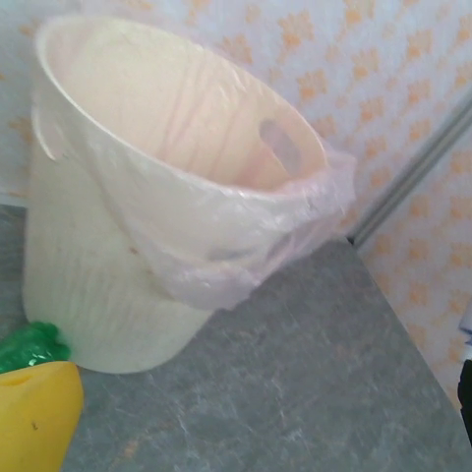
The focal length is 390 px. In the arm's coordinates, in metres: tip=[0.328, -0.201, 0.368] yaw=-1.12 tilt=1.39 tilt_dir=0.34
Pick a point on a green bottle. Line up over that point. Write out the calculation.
Green bottle: pixel (29, 346)
Going straight down, the gripper lands: below the picture
Offset right in the picture ≈ -0.089 m
Offset up in the picture ≈ 0.167 m
Picture right, in the arm's axes = (cos(yaw), sin(yaw)) = (cos(-1.12), sin(-1.12)) = (0.436, -0.900)
Picture up, in the arm's axes = (-sin(yaw), cos(yaw)) = (0.900, 0.436)
Move = offset right * picture right + offset up * picture up = -0.089 * (0.436, -0.900) + 0.167 * (0.900, 0.436) = (0.111, 0.153) m
Goal = tip + move = (0.328, -0.201) + (0.111, 0.153) = (0.439, -0.048) m
Length of the move = sqrt(0.111^2 + 0.153^2) = 0.189 m
Lined up already (within 0.02 m)? 0.189 >= 0.02, so no
